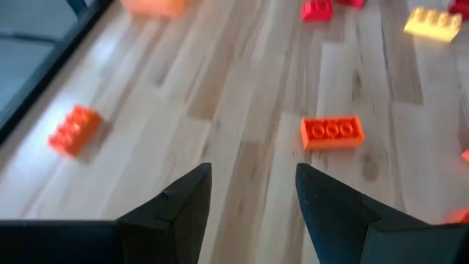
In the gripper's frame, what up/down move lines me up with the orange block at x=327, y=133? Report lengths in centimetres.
down by 3.5 centimetres
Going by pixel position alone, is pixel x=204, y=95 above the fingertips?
yes
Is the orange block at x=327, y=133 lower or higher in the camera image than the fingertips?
higher
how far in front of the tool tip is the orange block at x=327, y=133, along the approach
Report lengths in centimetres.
15.7 centimetres
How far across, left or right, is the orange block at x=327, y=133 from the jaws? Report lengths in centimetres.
right by 9.3 centimetres
